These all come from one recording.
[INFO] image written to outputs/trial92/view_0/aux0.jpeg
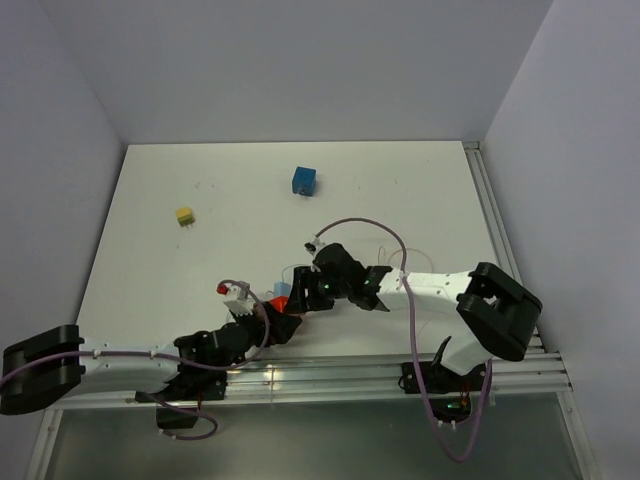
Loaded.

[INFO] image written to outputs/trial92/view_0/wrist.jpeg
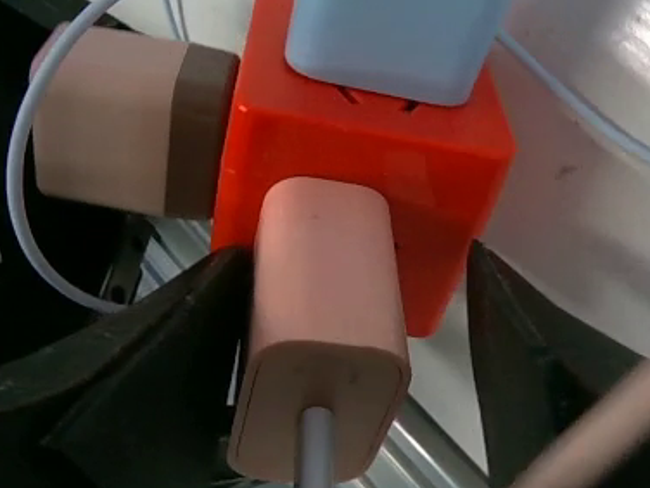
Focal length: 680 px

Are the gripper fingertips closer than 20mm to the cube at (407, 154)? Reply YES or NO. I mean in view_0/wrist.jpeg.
NO
